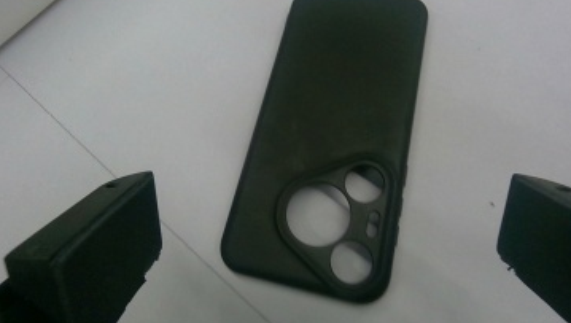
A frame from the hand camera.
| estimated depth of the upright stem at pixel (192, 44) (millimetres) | not visible |
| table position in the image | (516, 72) |
